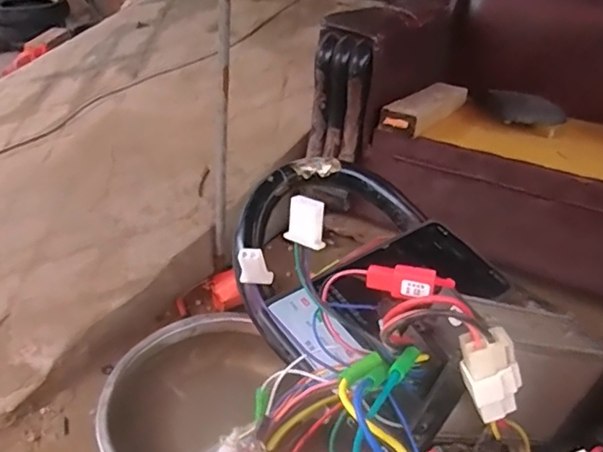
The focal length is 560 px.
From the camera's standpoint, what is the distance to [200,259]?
1278 mm

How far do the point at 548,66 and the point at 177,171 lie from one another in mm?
1083

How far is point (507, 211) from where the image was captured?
111.3 cm

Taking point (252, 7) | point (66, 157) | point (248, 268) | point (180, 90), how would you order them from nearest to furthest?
point (248, 268)
point (66, 157)
point (180, 90)
point (252, 7)

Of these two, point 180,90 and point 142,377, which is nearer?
point 142,377

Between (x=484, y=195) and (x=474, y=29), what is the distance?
66.0cm

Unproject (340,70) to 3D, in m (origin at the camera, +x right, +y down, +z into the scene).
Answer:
(0.083, -0.333, 1.187)

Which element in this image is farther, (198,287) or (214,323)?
(198,287)

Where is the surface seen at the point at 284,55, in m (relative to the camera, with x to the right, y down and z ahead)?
(-0.053, -0.525, 1.713)

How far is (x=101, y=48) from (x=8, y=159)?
0.605 meters

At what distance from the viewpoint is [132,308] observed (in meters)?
1.157

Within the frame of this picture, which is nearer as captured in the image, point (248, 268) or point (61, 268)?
point (248, 268)

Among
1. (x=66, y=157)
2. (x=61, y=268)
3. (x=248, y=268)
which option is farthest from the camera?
(x=66, y=157)

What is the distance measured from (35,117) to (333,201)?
1.589 meters

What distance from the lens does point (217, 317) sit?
1.081 metres

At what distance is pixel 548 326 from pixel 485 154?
910mm

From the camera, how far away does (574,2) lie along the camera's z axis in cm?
142.3

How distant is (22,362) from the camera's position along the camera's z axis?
104.3 centimetres

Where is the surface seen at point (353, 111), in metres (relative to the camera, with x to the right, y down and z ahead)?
(0.113, -0.249, 1.209)

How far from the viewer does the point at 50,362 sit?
40.98 inches

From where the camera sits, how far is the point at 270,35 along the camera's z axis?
6.496 ft

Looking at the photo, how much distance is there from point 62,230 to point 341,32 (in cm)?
84.8

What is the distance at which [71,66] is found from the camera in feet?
6.295
